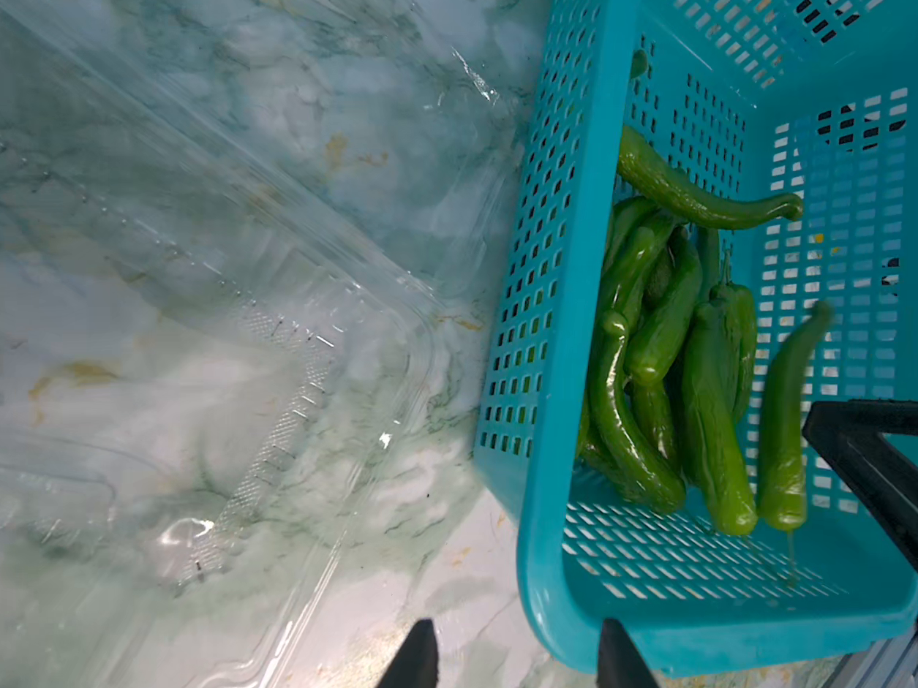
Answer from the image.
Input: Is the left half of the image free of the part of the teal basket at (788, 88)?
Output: yes
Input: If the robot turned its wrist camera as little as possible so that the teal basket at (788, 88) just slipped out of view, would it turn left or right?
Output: left
